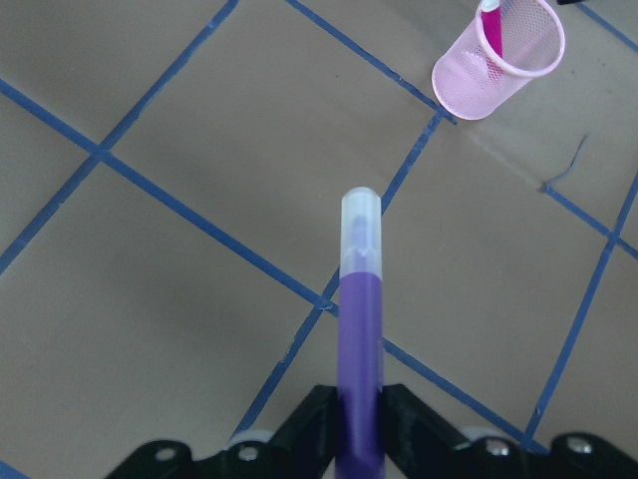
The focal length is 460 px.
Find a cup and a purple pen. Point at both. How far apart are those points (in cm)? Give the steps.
Cup: at (498, 64), depth ≈ 40.2 cm
Purple pen: at (359, 329), depth ≈ 16.5 cm
Offset across the image ≈ 23.3 cm
Depth offset = 40.2 - 16.5 = 23.7 cm
Straight-line distance = √(offset across the image² + depth offset²) = √(23.3² + 23.7²) = 33.2 cm
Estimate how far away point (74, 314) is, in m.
0.379
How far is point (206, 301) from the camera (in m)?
0.403
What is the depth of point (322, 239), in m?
0.437
